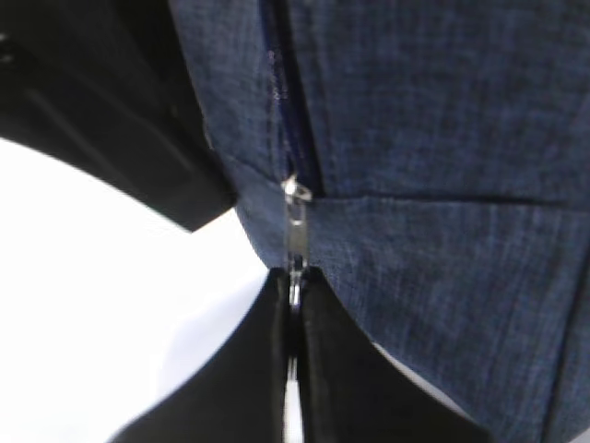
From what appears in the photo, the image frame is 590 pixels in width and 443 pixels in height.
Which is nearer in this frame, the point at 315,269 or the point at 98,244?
the point at 315,269

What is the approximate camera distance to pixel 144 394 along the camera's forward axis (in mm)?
192

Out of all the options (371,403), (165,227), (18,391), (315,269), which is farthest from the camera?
(165,227)

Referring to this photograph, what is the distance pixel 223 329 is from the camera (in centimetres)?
20.6

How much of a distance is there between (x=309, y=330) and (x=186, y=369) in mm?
129

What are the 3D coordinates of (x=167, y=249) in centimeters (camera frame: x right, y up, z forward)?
(-7.4, -2.6, 25.8)

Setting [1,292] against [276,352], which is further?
[1,292]

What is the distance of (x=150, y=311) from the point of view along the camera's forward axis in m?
0.226

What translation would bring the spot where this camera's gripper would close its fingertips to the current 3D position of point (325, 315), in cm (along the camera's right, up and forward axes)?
(0.7, 0.3, -2.9)

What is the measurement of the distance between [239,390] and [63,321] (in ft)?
0.679

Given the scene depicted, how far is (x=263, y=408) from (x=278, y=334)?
0.023 metres

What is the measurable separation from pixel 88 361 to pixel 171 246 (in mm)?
72

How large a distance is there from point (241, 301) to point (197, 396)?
15.1 cm

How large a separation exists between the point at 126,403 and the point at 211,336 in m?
0.043

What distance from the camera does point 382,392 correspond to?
67mm

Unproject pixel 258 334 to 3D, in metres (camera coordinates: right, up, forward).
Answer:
(-0.007, -0.024, 0.085)

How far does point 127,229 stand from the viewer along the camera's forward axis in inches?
11.16

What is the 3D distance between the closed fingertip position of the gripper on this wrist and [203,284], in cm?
11.9

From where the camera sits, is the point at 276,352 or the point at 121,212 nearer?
the point at 276,352

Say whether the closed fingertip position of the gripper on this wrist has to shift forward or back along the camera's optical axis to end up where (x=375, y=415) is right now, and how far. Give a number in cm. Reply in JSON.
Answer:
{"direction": "back", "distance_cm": 6.0}

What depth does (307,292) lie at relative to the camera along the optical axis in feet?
0.334

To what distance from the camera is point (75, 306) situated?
0.244 metres

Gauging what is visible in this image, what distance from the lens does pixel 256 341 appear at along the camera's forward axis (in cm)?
8.3

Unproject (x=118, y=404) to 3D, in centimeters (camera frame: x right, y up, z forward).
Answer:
(-7.5, -8.4, 19.2)

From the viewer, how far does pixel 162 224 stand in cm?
27.7

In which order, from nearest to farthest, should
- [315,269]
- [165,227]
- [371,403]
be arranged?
[371,403], [315,269], [165,227]
